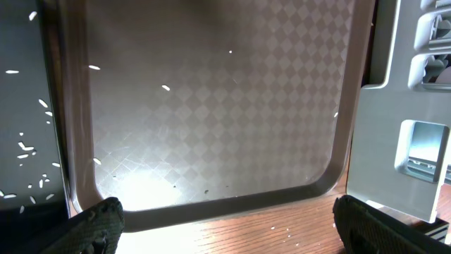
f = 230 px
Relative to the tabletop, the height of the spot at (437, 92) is 77 mm.
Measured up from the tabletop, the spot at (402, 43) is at 34 mm.
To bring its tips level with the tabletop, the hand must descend 125 mm.
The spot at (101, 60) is 0 mm above the tabletop.
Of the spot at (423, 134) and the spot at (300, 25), the spot at (423, 134) is higher.
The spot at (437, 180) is 96 mm above the tabletop.
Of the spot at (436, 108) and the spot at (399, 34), the spot at (399, 34) is lower.
